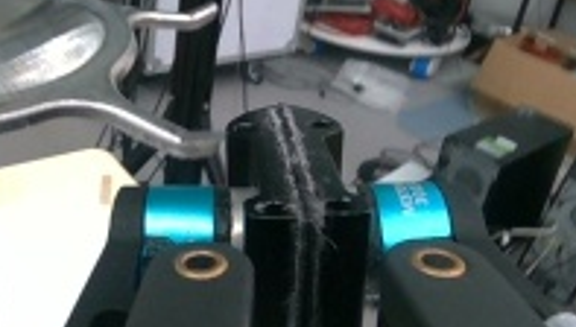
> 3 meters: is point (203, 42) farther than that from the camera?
no
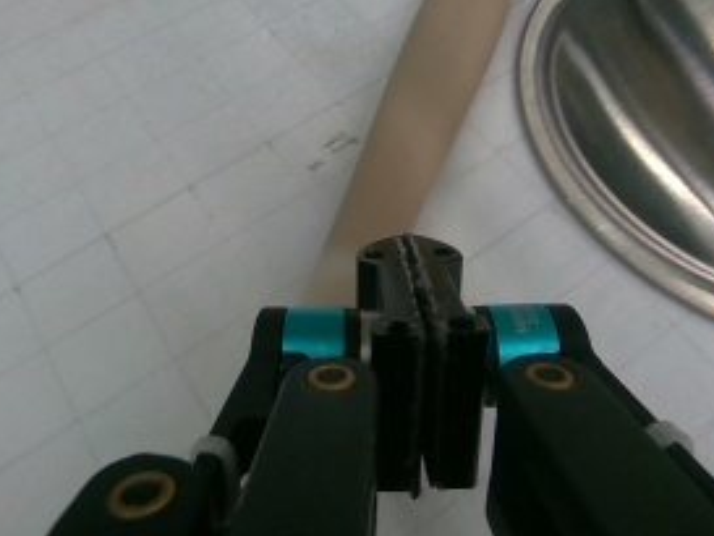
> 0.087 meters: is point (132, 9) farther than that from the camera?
yes
